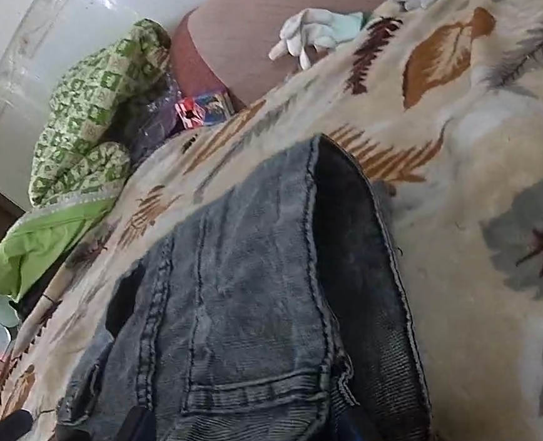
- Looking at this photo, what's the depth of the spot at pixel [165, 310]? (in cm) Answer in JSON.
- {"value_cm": 18.6}
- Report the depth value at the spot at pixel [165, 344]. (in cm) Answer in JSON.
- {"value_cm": 17.1}
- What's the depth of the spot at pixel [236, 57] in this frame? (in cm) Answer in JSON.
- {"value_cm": 62.8}
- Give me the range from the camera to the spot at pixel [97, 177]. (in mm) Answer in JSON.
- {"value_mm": 699}
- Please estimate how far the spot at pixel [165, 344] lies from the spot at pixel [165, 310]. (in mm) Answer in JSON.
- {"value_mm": 21}
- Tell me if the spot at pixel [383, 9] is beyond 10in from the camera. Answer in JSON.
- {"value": true}
